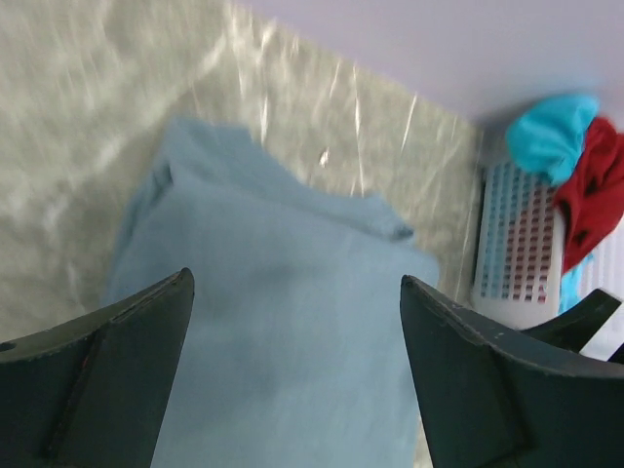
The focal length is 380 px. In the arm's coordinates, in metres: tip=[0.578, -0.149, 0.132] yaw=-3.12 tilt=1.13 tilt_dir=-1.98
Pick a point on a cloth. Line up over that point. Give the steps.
Cloth: at (590, 200)
Spot straight below the gripper: (185, 276)
Offset right in the picture ≈ 0.392 m
Offset up in the picture ≈ 0.082 m
Picture right, in the arm's axes = (cos(yaw), sin(yaw)) = (cos(-3.12), sin(-3.12)) = (-1.000, -0.022)
Picture up, in the arm's axes = (-sin(yaw), cos(yaw)) = (0.022, -1.000)
Move = offset right × picture right + offset up × picture up = 0.392 × (-1.000, -0.022) + 0.082 × (0.022, -1.000) = (-0.390, -0.091) m
Goal = tip + move = (0.578, -0.149) + (-0.390, -0.091) = (0.188, -0.240) m
Length of the move = √((-0.390)² + (-0.091)²) = 0.400 m
Lined up to begin with (within 0.02 m)? 0.400 ≥ 0.02, so no
